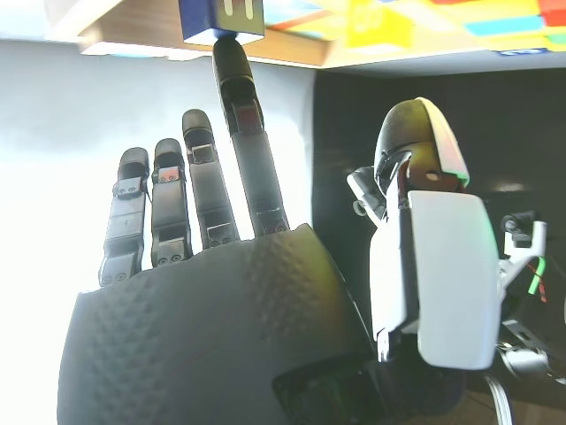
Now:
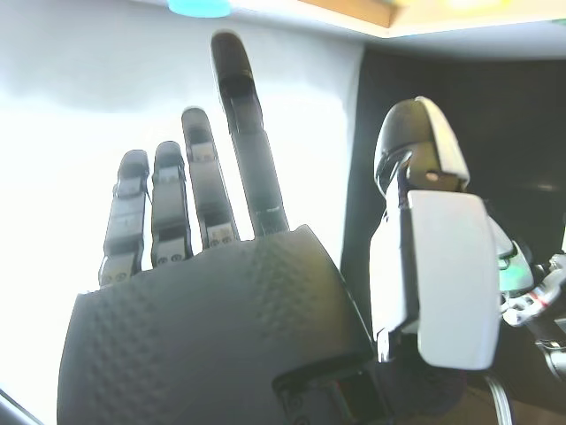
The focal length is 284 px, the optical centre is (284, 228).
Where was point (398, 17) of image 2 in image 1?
[330, 51]
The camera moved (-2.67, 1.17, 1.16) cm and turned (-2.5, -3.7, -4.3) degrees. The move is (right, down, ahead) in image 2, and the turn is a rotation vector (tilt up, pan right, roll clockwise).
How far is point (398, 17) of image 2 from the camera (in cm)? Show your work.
In image 1: (330, 51)
Lens distortion: too large to triangulate
Estimated depth ~ 23.3 cm
